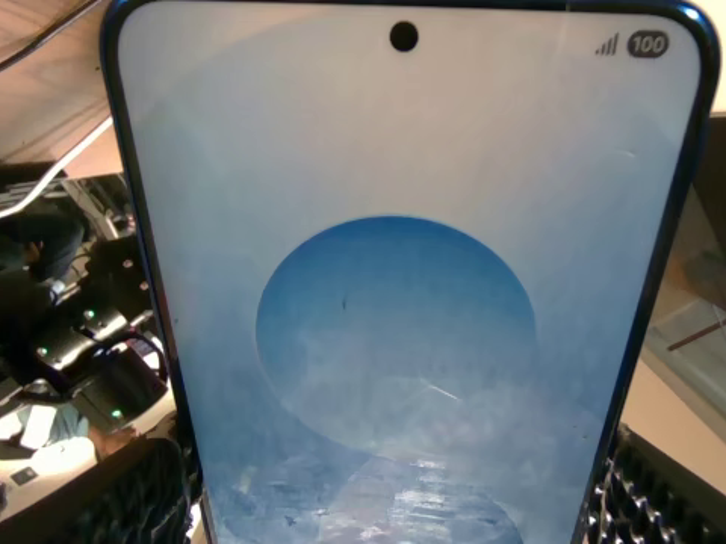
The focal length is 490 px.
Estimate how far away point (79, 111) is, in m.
0.497
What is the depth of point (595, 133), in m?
0.066
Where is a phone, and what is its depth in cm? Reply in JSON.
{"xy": [412, 160], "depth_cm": 6.9}
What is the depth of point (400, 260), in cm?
7.5
